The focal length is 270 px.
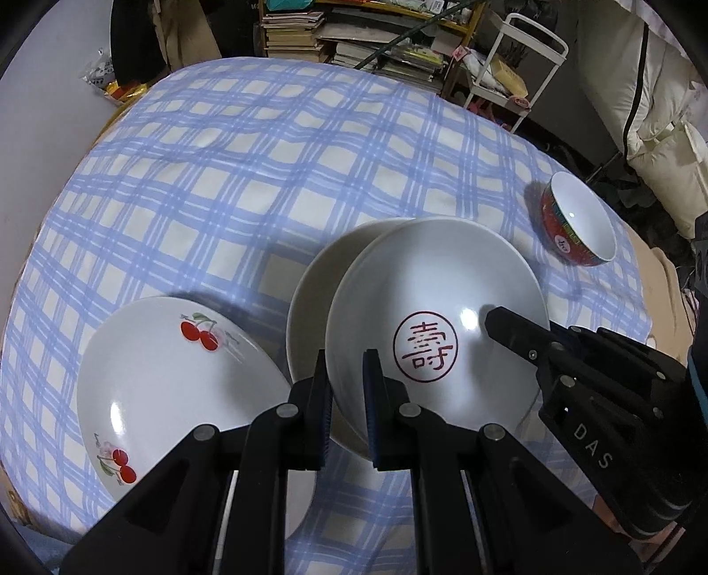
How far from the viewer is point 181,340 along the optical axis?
0.489ft

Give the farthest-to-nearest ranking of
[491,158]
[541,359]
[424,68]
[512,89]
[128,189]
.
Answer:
[424,68], [512,89], [491,158], [128,189], [541,359]

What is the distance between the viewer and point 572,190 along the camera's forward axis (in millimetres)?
215

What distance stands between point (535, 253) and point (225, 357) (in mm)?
276

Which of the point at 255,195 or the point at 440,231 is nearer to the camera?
the point at 440,231

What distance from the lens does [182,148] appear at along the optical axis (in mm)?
213

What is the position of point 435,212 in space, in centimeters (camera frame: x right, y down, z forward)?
(7.2, -6.5, 21.9)

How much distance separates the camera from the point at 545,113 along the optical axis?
792 mm

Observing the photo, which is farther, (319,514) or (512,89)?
(512,89)

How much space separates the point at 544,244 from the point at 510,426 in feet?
0.666

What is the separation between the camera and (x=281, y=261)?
18.7cm

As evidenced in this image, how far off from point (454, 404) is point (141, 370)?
20.8 cm

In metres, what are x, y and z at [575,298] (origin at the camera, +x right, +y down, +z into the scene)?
(0.232, 0.010, 0.211)

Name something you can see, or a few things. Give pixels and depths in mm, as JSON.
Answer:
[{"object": "checked worktop", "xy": [265, 176], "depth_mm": 209}, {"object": "cherry plate", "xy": [168, 388], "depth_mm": 148}, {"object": "plain plate", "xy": [319, 288], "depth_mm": 139}, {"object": "red stamp", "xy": [438, 319], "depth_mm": 149}, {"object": "red bowl", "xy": [579, 220], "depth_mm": 231}]

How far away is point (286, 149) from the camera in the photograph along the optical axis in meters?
0.221

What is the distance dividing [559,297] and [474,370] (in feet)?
0.509

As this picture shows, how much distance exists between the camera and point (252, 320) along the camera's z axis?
17.3cm

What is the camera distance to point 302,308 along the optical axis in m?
0.135
